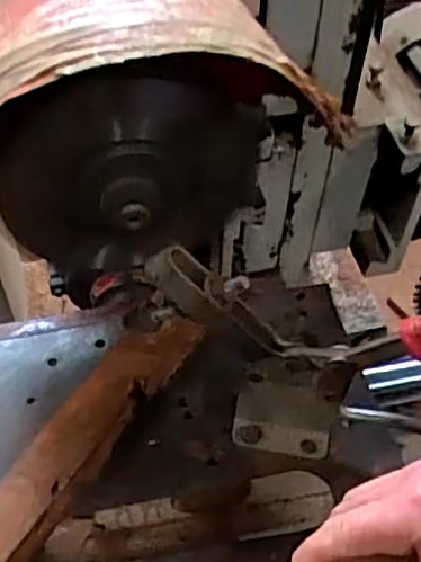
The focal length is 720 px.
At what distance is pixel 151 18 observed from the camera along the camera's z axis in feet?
1.380

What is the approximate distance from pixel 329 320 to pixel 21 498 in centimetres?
29.8

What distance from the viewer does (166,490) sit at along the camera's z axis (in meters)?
0.513

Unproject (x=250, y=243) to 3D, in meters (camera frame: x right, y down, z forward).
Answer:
(0.045, -0.041, 0.846)

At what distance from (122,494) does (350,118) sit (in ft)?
1.452

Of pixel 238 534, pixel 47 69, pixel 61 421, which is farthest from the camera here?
pixel 238 534

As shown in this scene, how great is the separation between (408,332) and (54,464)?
24.0 centimetres

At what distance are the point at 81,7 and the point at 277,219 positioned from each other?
0.429 m

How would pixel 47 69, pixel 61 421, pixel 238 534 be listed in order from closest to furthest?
pixel 47 69 < pixel 61 421 < pixel 238 534

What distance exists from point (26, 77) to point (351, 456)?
341 mm

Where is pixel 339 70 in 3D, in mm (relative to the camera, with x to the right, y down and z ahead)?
(113, -186, 676)

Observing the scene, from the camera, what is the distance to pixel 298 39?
0.618m

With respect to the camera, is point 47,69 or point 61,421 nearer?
point 47,69

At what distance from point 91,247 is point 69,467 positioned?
166 millimetres

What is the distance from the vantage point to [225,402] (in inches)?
21.63

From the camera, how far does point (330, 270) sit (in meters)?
1.072

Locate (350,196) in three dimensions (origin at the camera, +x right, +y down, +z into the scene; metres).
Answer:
(0.152, -0.091, 0.826)

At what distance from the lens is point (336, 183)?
2.618ft

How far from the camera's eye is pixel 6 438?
528 mm

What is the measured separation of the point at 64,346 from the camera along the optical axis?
1.920 feet

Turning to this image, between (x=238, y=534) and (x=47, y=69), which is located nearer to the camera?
(x=47, y=69)

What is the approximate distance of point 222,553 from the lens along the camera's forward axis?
476mm
